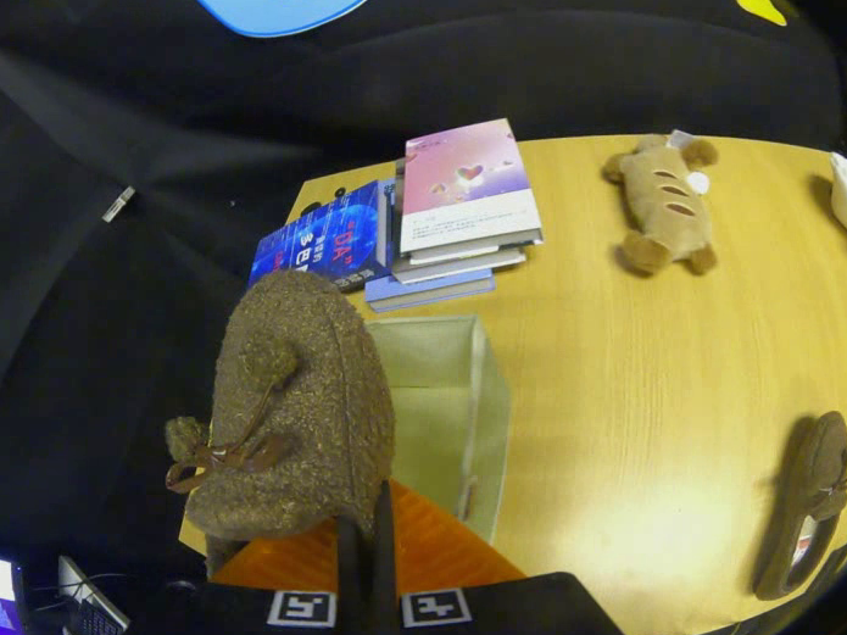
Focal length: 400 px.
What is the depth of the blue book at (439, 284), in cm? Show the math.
Actual size ≈ 16.3 cm
Opposite edges: (365, 297), (491, 275)
Apparent size = √((491 − 365)² + (297 − 275)²) = 128 px
Distance = focal length × actual size / apparent size = 400 × 16.3 / 128 = 50.9 cm
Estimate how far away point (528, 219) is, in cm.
38.8
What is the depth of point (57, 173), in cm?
67.0
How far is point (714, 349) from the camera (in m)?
0.307
